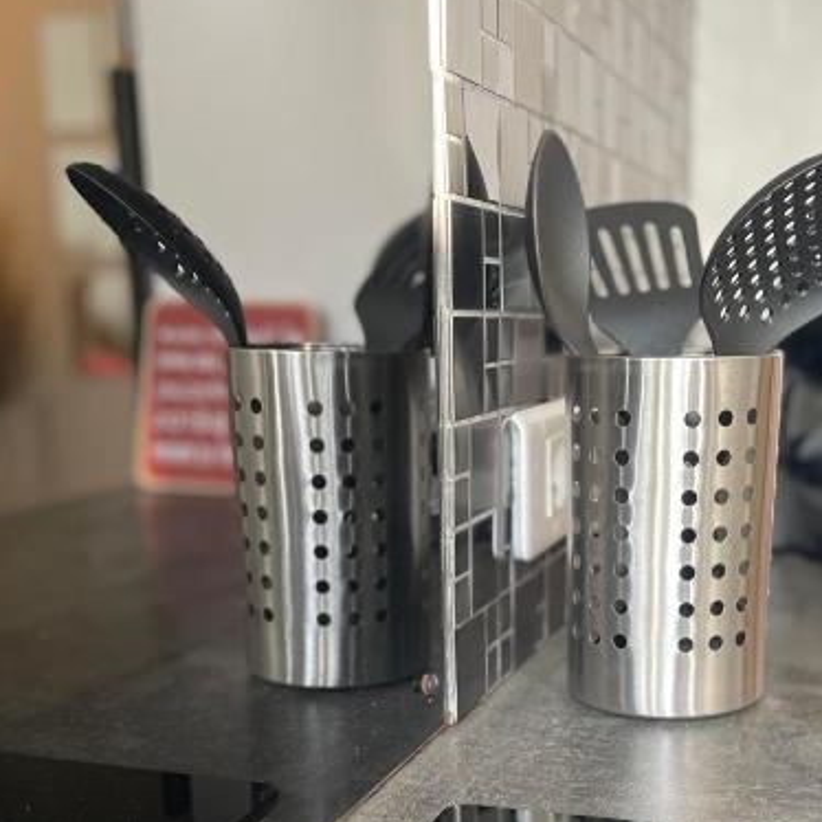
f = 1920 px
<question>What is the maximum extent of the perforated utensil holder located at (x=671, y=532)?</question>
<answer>~178 mm</answer>
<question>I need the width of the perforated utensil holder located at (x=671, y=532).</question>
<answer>~98 mm</answer>
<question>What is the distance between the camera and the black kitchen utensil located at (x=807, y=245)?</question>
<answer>~941 mm</answer>
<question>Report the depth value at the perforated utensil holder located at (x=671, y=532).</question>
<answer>~958 mm</answer>
